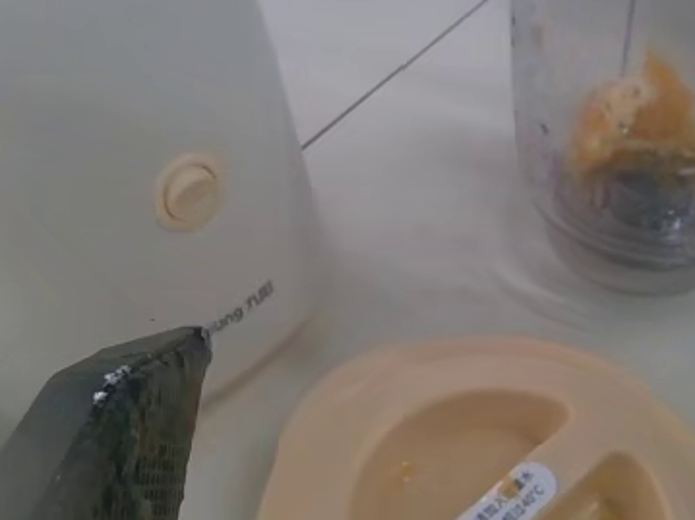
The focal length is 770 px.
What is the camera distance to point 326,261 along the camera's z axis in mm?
305

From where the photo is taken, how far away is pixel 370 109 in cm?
38.0

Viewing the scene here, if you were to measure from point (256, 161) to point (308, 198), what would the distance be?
0.043 m

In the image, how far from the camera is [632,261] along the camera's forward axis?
10.53 inches

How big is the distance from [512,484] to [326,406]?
60mm

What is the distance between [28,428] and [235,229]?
15.9 centimetres

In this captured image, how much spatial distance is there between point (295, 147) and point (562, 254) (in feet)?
0.378

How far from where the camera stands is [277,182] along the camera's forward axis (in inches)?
9.38

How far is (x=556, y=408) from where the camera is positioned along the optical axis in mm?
212

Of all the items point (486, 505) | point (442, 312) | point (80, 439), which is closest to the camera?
point (80, 439)

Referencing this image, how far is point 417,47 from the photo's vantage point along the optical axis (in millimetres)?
421

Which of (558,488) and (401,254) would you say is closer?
(558,488)

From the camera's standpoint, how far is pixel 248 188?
22.5 centimetres

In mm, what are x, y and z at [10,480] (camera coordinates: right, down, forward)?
(-27, 18, 62)

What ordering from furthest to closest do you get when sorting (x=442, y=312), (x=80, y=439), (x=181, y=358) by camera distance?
(x=442, y=312)
(x=181, y=358)
(x=80, y=439)

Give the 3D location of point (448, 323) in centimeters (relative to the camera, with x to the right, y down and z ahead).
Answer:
(3.6, 2.3, 27.5)

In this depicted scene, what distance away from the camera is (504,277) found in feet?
0.955

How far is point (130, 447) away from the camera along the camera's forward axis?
0.073m

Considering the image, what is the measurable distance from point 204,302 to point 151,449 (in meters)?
0.151

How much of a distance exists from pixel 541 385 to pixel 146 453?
6.33 inches

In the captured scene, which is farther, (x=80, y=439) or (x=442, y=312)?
(x=442, y=312)

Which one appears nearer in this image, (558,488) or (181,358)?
(181,358)

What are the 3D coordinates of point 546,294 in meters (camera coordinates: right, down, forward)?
(0.075, 0.013, 0.283)
